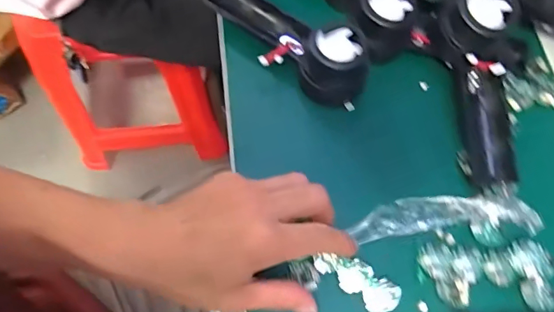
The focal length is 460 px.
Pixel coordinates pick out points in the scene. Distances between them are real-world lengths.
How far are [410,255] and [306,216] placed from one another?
0.096 meters

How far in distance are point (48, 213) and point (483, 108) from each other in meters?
0.344

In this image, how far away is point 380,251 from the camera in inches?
13.81

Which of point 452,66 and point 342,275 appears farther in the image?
point 452,66

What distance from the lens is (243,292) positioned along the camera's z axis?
30.5 centimetres

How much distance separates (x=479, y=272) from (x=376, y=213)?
0.086 meters

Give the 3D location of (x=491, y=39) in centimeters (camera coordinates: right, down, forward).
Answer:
(16.8, -9.1, 35.8)

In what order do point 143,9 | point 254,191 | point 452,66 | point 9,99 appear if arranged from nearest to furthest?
point 254,191
point 452,66
point 143,9
point 9,99

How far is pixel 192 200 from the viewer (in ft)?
1.017

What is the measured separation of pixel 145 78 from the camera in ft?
4.030

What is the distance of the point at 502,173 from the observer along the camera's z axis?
1.187 ft

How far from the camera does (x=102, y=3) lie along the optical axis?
64.1 cm

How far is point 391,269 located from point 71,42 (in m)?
0.625

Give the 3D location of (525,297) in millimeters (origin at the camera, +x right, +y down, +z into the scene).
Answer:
(182, 103, 332)

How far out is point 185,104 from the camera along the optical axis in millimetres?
970

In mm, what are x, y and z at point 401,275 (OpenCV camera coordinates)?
(94, 90, 344)

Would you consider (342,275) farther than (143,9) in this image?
No

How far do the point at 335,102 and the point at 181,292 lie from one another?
0.687 feet

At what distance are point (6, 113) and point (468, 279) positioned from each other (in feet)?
3.740

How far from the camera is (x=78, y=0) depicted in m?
0.632

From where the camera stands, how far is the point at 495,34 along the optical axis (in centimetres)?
35.5

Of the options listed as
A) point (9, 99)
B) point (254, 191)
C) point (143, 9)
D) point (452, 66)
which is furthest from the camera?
point (9, 99)

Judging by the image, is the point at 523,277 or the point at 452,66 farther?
the point at 452,66
